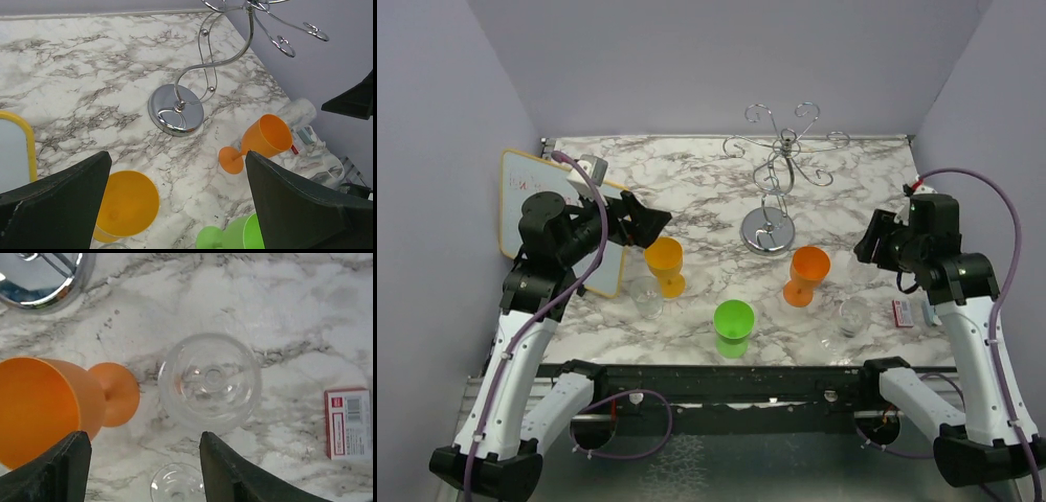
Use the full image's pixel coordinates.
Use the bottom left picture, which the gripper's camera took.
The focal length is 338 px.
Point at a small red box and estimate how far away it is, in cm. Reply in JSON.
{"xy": [349, 422], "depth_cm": 32.9}
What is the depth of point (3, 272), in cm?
38.7
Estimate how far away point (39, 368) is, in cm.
25.4
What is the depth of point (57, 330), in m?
0.40
